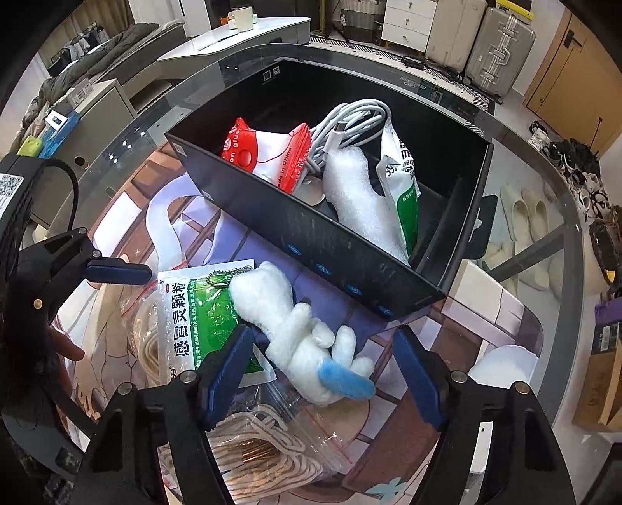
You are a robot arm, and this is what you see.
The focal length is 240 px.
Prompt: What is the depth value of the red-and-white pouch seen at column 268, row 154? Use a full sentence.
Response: Measured from the camera, the red-and-white pouch seen at column 268, row 154 is 4.7 in away.

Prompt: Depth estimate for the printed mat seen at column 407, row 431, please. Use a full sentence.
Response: The camera depth at the printed mat seen at column 407, row 431 is 4.7 in.

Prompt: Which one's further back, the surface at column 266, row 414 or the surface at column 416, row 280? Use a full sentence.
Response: Of the surface at column 266, row 414 and the surface at column 416, row 280, the camera is farther from the surface at column 266, row 414.

